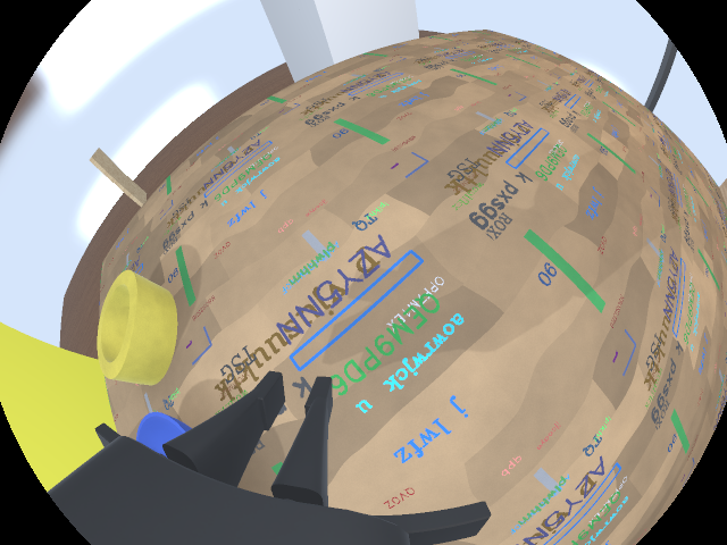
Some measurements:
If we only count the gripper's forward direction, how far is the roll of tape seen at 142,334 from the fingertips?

2.1 cm

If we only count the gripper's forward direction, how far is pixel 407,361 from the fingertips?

2.3 cm

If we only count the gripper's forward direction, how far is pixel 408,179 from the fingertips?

8.4 cm

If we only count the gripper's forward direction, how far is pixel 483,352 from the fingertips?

1.7 cm

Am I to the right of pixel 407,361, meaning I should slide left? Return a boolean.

False

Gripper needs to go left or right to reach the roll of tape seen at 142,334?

Left

